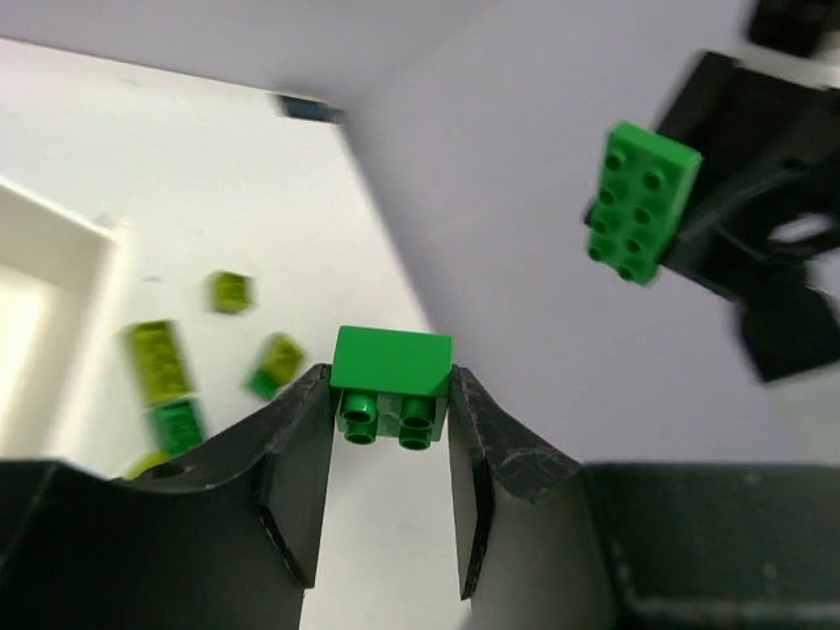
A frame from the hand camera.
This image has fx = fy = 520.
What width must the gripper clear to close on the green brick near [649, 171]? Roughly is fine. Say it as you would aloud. three centimetres
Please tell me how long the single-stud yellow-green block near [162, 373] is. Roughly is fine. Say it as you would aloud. six centimetres
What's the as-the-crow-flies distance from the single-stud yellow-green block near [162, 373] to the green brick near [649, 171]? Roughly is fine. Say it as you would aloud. thirty-six centimetres
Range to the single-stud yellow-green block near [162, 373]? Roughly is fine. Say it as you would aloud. forty centimetres
